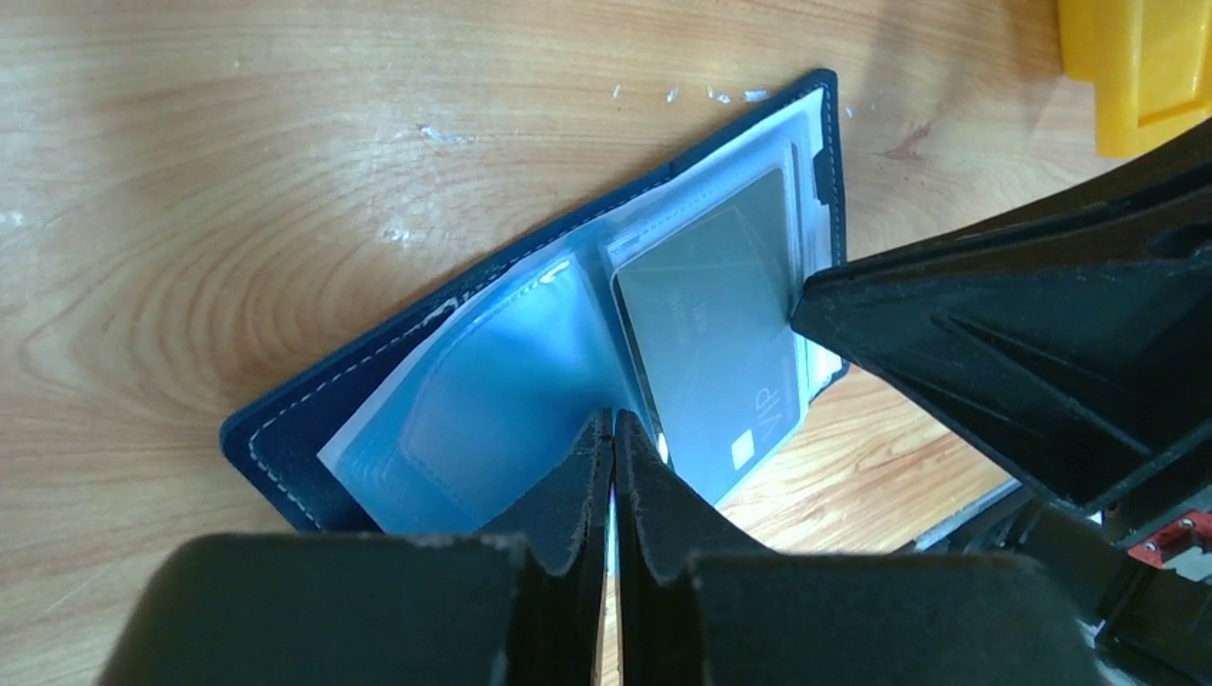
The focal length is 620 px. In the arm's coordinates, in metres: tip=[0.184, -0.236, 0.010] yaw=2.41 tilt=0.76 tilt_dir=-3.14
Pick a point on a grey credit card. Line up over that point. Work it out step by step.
Grey credit card: at (705, 292)
Spot straight below the gripper: (594, 409)
Error right in the picture ≈ 0.026 m
Error up in the picture ≈ 0.030 m
Picture right, in the arm's axes = (cos(yaw), sin(yaw)) = (cos(2.41), sin(2.41)) = (-0.744, 0.668)
Picture up, in the arm's axes = (-sin(yaw), cos(yaw)) = (-0.668, -0.744)
Move = error right · picture right + error up · picture up = 0.026 · (-0.744, 0.668) + 0.030 · (-0.668, -0.744) = (-0.039, -0.005) m
Goal = tip + move = (0.184, -0.236) + (-0.039, -0.005) = (0.145, -0.241) m
Length of the move = √((-0.039)² + (-0.005)²) = 0.039 m
Already lined up (within 0.02 m)? 0.039 ≥ 0.02, so no
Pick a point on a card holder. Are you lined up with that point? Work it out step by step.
Card holder: at (275, 435)
Spot straight below the gripper: (594, 409)
Error right in the picture ≈ -0.070 m
Error up in the picture ≈ 0.019 m (as if seen from straight overhead; perspective puts the point's pixel below the landing spot)
Picture right, in the arm's axes = (cos(yaw), sin(yaw)) = (cos(2.41), sin(2.41)) = (-0.744, 0.668)
Picture up, in the arm's axes = (-sin(yaw), cos(yaw)) = (-0.668, -0.744)
Move = error right · picture right + error up · picture up = -0.070 · (-0.744, 0.668) + 0.019 · (-0.668, -0.744) = (0.039, -0.061) m
Goal = tip + move = (0.184, -0.236) + (0.039, -0.061) = (0.223, -0.297) m
Length of the move = √(0.039² + (-0.061)²) = 0.072 m
Lined up (within 0.02 m)? 0.072 ≥ 0.02, so no
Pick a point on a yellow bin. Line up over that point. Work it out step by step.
Yellow bin: at (1134, 42)
Spot straight below the gripper: (594, 409)
Error right in the picture ≈ 0.167 m
Error up in the picture ≈ 0.091 m
Picture right, in the arm's axes = (cos(yaw), sin(yaw)) = (cos(2.41), sin(2.41)) = (-0.744, 0.668)
Picture up, in the arm's axes = (-sin(yaw), cos(yaw)) = (-0.668, -0.744)
Move = error right · picture right + error up · picture up = 0.167 · (-0.744, 0.668) + 0.091 · (-0.668, -0.744) = (-0.185, 0.044) m
Goal = tip + move = (0.184, -0.236) + (-0.185, 0.044) = (-0.001, -0.192) m
Length of the move = √((-0.185)² + 0.044²) = 0.190 m
Already lined up (within 0.02 m)? 0.190 ≥ 0.02, so no
